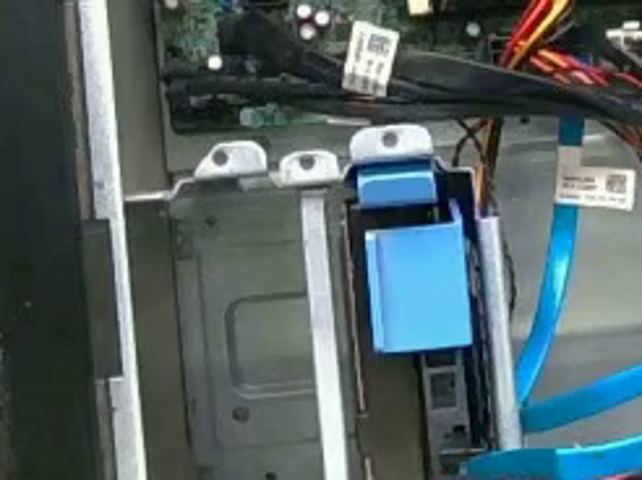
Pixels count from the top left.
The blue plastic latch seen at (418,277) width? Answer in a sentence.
The real width of the blue plastic latch seen at (418,277) is roughly 2.1cm.
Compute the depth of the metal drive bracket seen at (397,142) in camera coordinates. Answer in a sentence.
The z-distance from the camera to the metal drive bracket seen at (397,142) is 21.9cm.
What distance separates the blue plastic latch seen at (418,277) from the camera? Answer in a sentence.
Measured from the camera, the blue plastic latch seen at (418,277) is 21.9cm away.
